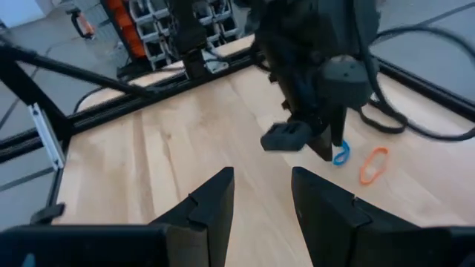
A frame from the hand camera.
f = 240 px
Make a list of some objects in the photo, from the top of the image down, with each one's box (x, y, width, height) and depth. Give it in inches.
1. gray plastic crate: [81, 4, 28, 23]; 87.5 in
2. gray plastic crate: [94, 23, 26, 19]; 93.0 in
3. gray plastic crate: [110, 43, 21, 24]; 98.7 in
4. blue rubber band: [332, 140, 18, 26]; 15.4 in
5. orange rubber band: [360, 147, 29, 38]; 15.3 in

